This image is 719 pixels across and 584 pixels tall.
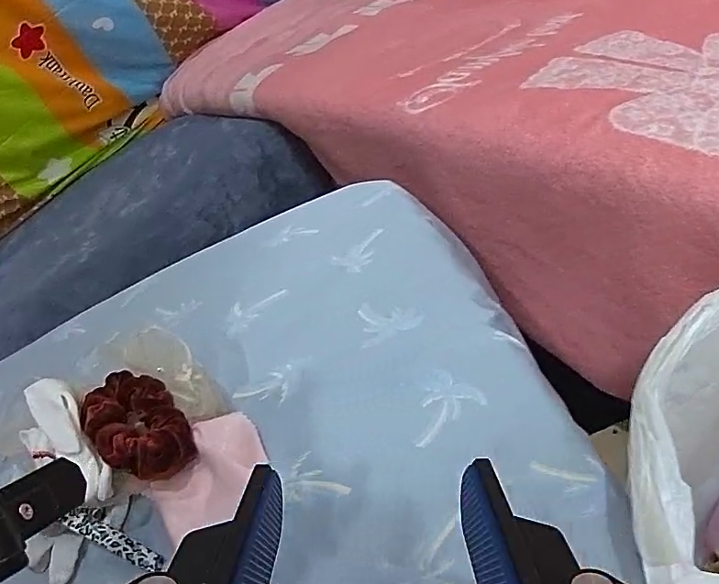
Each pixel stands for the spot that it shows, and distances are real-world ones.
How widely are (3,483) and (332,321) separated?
31.5cm

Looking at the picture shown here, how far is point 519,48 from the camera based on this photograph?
1.852 ft

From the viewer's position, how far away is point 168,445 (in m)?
0.32

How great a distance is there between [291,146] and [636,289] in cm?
55.2

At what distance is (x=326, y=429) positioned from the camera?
0.33m

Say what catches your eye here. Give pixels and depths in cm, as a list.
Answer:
- pale blue pillow (367,370): 35.2 cm
- pink blanket (689,141): 34.7 cm

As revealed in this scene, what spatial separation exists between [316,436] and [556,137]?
283mm

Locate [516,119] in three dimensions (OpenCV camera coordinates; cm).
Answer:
(12.8, -14.4, 44.4)

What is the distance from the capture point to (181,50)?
103.3 cm

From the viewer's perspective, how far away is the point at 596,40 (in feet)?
1.73

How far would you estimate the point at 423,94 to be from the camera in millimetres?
540

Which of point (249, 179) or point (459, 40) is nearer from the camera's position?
point (459, 40)

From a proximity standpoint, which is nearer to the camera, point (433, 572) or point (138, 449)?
point (433, 572)

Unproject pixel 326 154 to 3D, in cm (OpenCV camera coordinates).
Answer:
(-4.3, -17.9, 72.3)

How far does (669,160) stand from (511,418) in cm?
21.5

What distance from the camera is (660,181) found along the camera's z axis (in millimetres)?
343

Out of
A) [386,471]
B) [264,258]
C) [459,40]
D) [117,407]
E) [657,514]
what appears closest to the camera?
[657,514]

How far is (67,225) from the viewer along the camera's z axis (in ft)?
2.74
